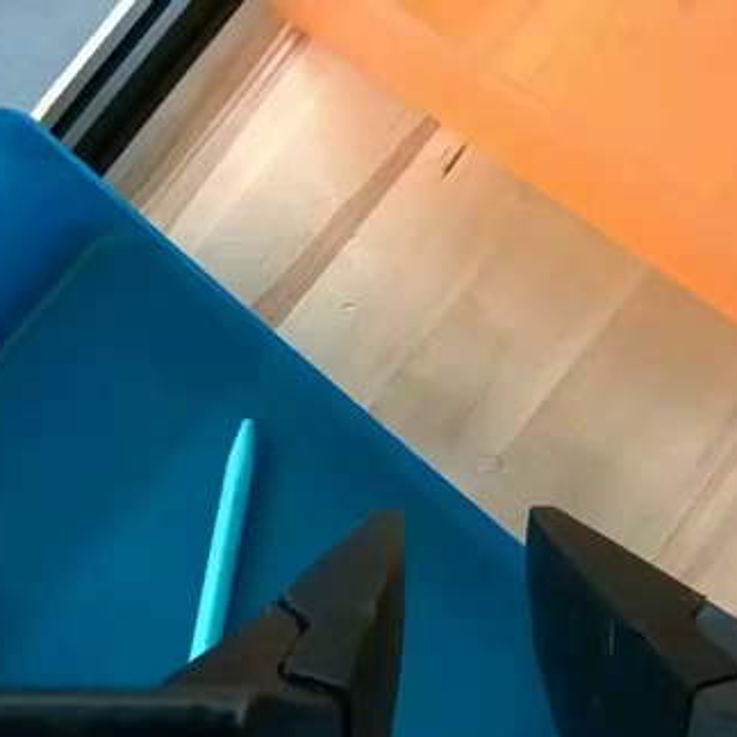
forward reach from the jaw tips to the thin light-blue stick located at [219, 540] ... 12 cm.
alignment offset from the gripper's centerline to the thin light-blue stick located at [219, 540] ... Left by 7 cm, down by 7 cm.
